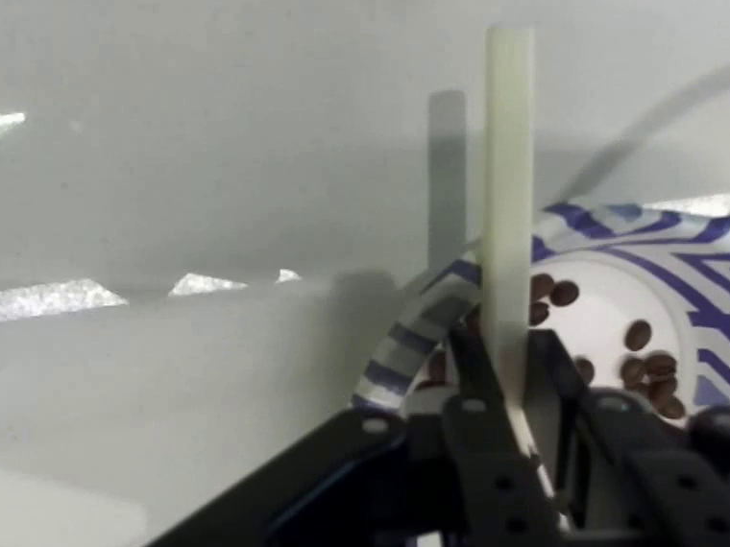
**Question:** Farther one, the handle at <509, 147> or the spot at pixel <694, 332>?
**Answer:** spot at pixel <694, 332>

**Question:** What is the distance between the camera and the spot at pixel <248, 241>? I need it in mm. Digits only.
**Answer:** 175

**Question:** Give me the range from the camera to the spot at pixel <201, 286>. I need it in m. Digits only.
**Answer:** 0.18

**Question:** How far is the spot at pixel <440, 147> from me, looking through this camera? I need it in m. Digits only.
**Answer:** 0.18

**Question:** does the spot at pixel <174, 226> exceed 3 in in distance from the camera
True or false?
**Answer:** true

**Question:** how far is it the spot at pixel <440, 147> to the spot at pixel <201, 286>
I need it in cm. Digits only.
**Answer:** 7

